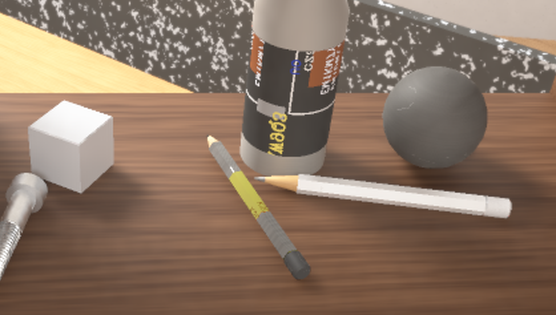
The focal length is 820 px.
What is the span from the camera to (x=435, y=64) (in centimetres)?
88.3

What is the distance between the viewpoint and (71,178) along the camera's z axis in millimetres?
416

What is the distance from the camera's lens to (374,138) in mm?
493

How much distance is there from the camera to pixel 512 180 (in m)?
0.472

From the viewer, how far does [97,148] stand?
1.381 feet

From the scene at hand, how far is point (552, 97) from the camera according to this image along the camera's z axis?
1.828 feet

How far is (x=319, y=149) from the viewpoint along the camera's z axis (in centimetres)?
44.9

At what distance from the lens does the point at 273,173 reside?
0.448 m
